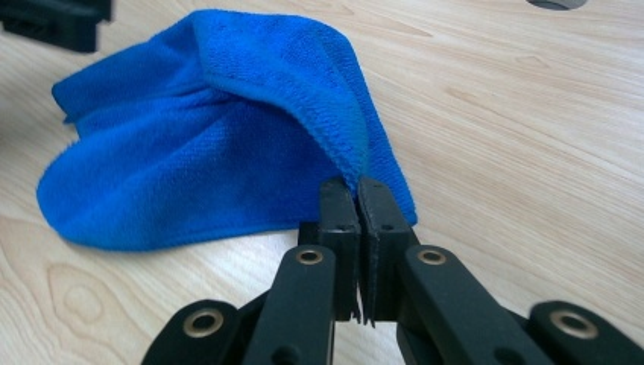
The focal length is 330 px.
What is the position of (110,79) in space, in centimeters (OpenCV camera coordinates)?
(-13.7, -6.6, 21.3)

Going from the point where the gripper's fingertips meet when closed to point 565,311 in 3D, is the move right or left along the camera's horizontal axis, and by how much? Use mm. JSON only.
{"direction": "right", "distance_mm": 33}

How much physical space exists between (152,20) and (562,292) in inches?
14.50

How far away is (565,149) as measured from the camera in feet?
0.613

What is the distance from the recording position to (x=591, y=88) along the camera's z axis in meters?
0.212

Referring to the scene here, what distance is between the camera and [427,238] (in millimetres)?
163

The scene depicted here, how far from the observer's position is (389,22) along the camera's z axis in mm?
273

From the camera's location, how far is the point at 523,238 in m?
0.159

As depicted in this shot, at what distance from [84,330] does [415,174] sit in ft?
0.592

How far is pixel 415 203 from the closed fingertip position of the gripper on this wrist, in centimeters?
7.5

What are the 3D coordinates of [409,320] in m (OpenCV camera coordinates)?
(0.019, 0.029, 0.069)

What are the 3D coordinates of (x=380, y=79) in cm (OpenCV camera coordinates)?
(4.2, -7.2, 23.3)

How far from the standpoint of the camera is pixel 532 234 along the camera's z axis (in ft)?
0.524

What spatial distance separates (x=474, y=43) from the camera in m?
0.248

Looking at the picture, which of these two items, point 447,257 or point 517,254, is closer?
point 447,257

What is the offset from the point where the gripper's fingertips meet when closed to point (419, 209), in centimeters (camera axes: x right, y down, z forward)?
(4.3, 0.8, 6.0)

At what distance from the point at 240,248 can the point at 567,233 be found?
16.1 cm

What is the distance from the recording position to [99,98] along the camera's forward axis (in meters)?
0.214

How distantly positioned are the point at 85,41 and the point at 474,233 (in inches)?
8.93

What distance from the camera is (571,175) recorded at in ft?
0.580

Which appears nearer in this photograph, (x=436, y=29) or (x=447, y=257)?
(x=447, y=257)

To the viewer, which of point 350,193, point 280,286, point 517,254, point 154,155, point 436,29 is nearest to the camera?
point 280,286

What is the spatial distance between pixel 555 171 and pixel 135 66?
0.849 feet

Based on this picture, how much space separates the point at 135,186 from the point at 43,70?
0.201 meters

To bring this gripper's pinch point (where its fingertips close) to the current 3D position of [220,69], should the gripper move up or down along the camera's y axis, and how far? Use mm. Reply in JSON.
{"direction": "up", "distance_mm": 55}

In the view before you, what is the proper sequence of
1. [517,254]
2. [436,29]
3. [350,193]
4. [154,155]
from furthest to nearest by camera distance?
[436,29]
[154,155]
[517,254]
[350,193]
